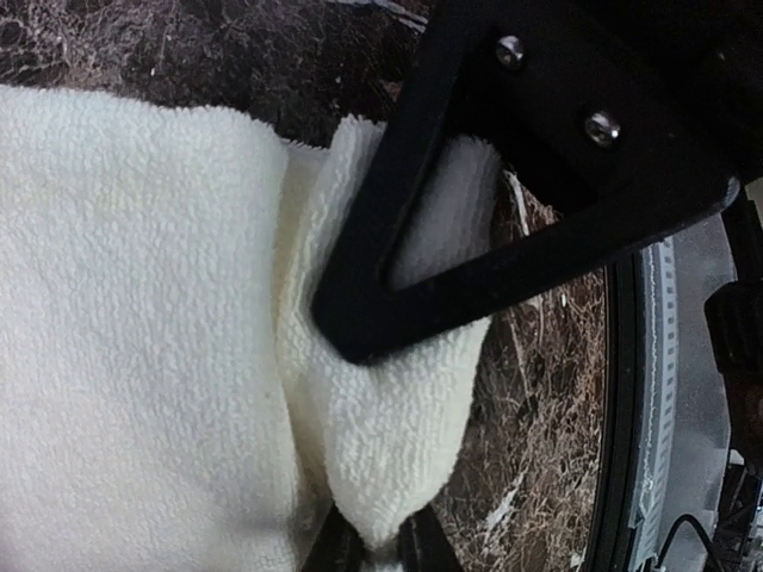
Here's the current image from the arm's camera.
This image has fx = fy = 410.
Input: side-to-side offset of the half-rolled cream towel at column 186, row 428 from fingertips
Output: Left 0.041 m
